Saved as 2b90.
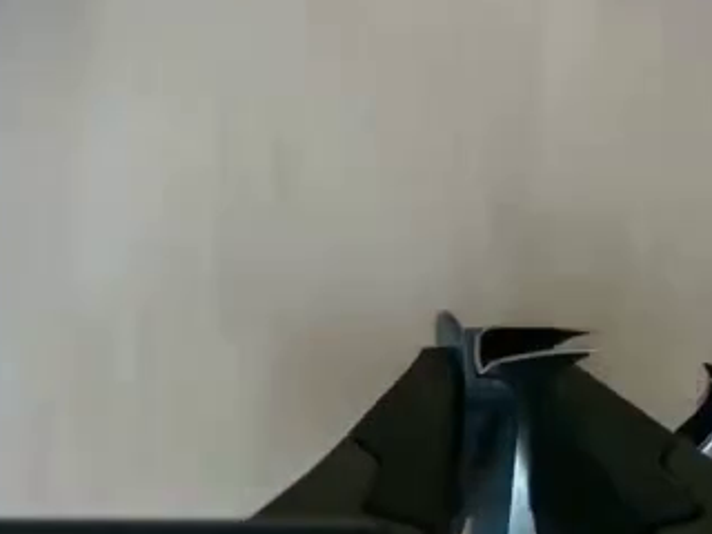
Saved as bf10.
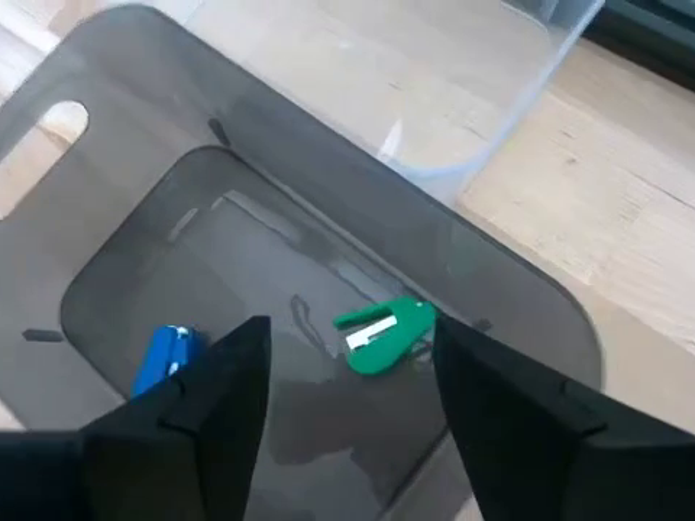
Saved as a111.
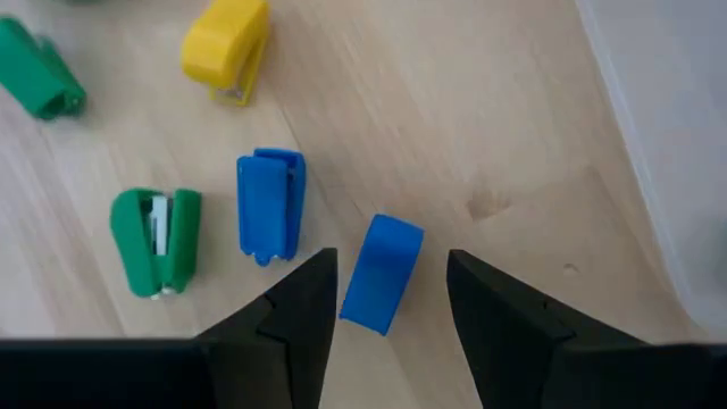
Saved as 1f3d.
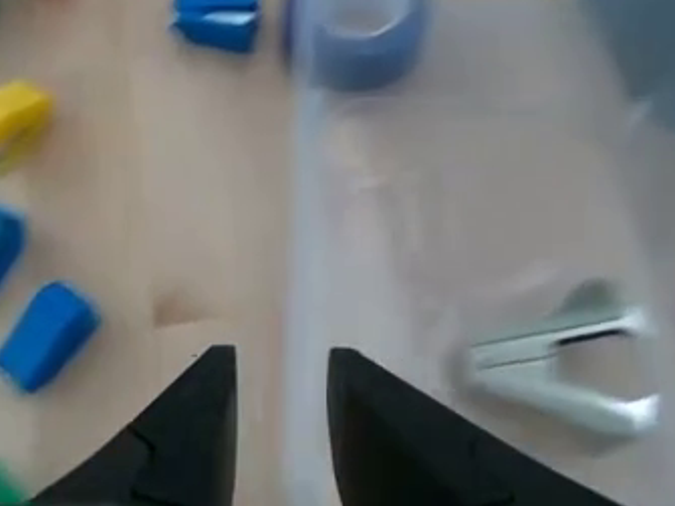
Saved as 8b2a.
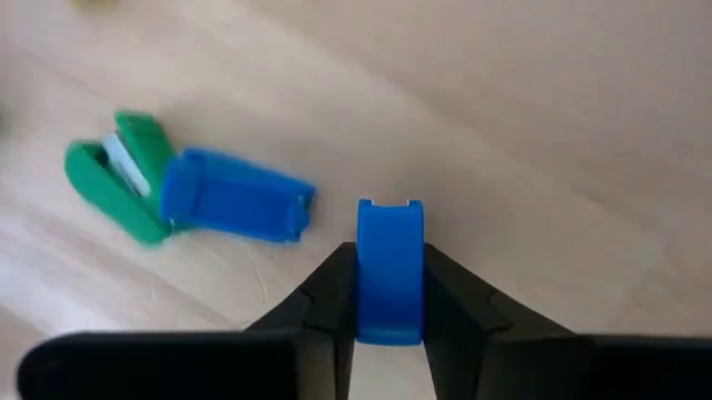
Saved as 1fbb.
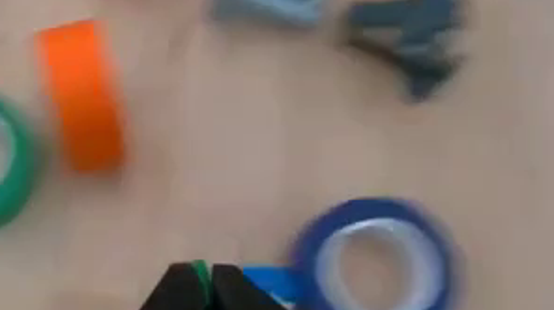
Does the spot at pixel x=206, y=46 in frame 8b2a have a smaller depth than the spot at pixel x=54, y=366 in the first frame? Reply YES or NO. YES
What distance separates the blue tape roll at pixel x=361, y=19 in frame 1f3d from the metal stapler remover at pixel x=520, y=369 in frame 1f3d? About 15.5 cm
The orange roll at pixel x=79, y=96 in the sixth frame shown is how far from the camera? About 21.6 cm
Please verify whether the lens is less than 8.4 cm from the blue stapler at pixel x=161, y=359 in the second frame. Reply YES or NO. NO
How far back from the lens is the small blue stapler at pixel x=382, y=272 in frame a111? About 11.7 cm
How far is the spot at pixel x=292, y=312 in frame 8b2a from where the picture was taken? About 6.5 cm
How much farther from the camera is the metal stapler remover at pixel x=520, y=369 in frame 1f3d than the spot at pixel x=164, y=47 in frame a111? 7.7 cm
